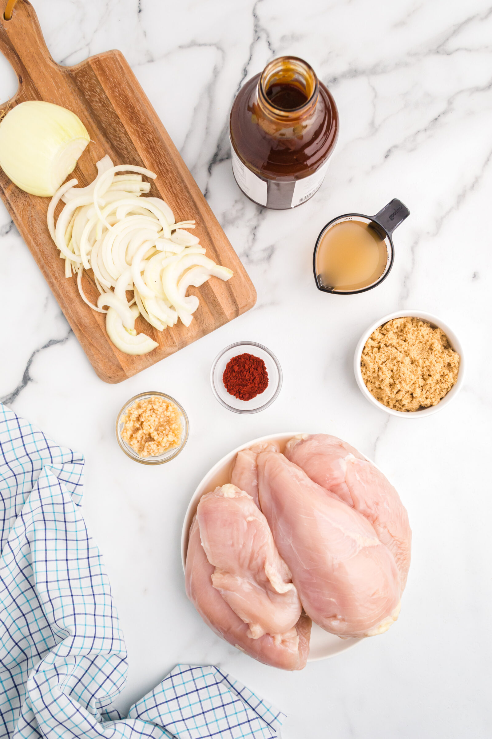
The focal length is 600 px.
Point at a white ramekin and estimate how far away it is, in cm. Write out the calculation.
Location: (434, 323)
Opposite edges: (354, 361), (463, 364)
Size in pixels = √((463 − 354)² + (364 − 361)²) = 109 px
Physical size ≈ 9.8 cm
Depth = focal length × physical size / size in pixels = 600 × 9.8 / 109 = 53.9 cm
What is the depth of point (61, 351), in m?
0.568
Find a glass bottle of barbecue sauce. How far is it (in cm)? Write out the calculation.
Location: (283, 134)
Opposite edges: (274, 207), (291, 56)
Size in pixels = √((291 − 274)² + (207 − 56)²) = 152 px
Physical size ≈ 11.4 cm
Depth = focal length × physical size / size in pixels = 600 × 11.4 / 152 = 45.0 cm
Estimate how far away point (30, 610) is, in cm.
53.7
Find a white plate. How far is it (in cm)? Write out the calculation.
Location: (221, 477)
Opposite edges: (214, 466), (328, 654)
Size in pixels = √((328 − 214)² + (654 − 466)²) = 220 px
Physical size ≈ 19.9 cm
Depth = focal length × physical size / size in pixels = 600 × 19.9 / 220 = 54.3 cm
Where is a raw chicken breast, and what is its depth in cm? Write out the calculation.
Location: (328, 551)
Opposite edges: (262, 454), (382, 631)
Size in pixels = √((382 − 262)² + (631 − 454)²) = 214 px
Physical size ≈ 17.3 cm
Depth = focal length × physical size / size in pixels = 600 × 17.3 / 214 = 48.5 cm
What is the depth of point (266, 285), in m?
0.577
